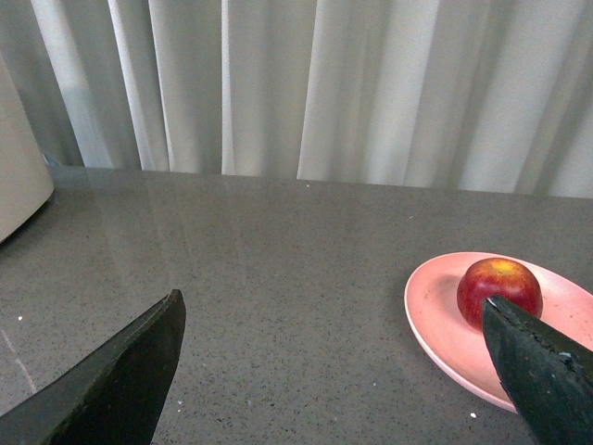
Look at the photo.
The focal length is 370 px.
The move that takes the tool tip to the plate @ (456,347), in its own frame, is 0.157 m to the right, 0.228 m down and 0.190 m forward.
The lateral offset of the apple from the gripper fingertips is 0.200 m to the right.
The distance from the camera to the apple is 0.369 m.
